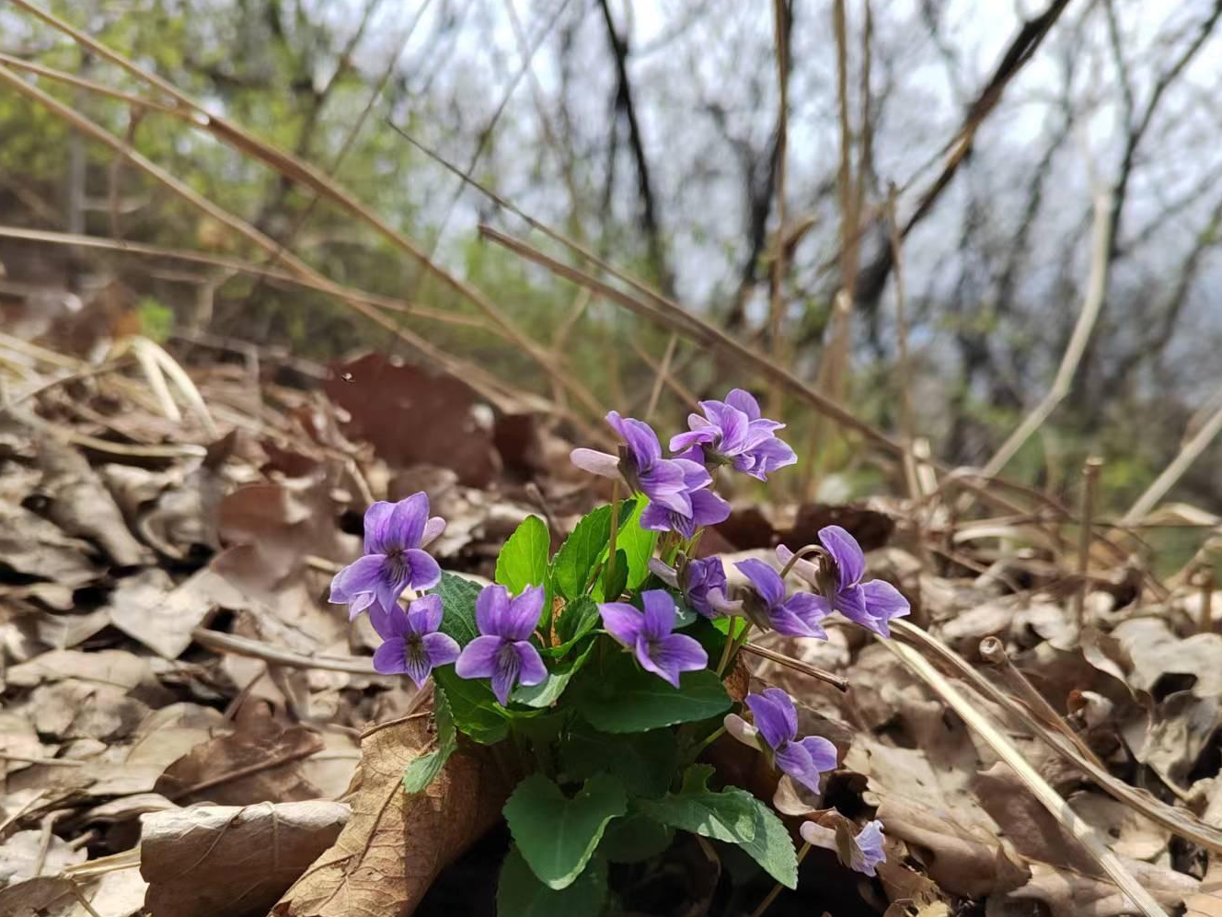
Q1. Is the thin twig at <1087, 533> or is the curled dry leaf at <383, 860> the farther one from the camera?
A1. Ranking the thin twig at <1087, 533> and the curled dry leaf at <383, 860> by depth, the farther comes out as the thin twig.

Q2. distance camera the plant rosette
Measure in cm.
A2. The estimated depth of the plant rosette from the camera is 25.8 cm.

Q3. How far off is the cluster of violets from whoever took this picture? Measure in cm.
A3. Measured from the camera, the cluster of violets is 23.4 cm away.

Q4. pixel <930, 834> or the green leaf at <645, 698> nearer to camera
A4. Checking pixel <930, 834> against the green leaf at <645, 698>, the one with less depth is the green leaf at <645, 698>.

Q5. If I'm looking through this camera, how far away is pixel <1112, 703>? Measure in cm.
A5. Pixel <1112, 703> appears at a camera distance of 36.5 cm.

